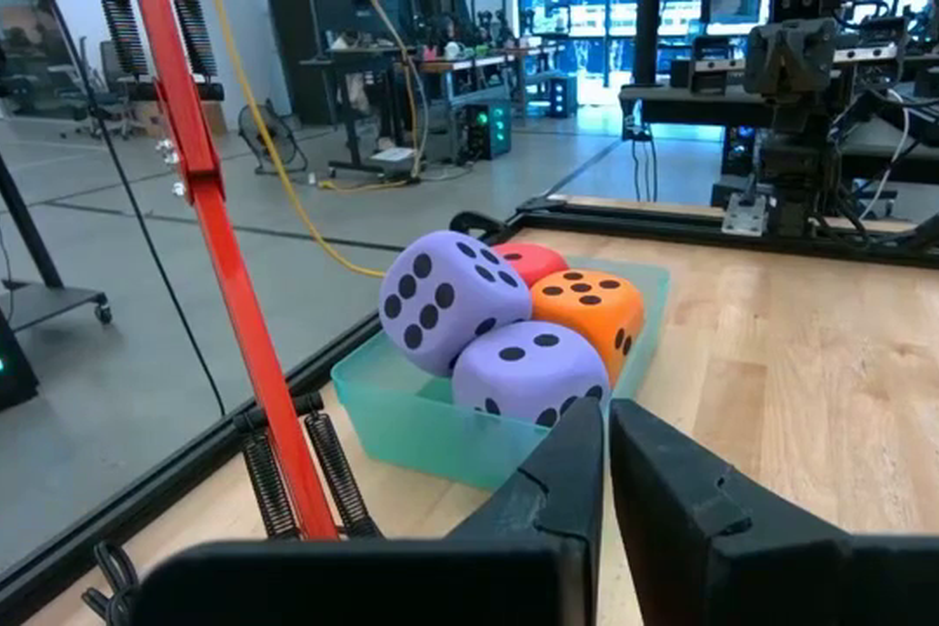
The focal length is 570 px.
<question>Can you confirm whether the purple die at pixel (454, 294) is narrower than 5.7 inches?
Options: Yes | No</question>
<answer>Yes</answer>
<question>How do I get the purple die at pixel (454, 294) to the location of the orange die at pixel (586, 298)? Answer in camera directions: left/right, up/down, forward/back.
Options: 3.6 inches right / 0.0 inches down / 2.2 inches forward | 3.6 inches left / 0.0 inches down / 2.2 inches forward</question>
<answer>3.6 inches right / 0.0 inches down / 2.2 inches forward</answer>
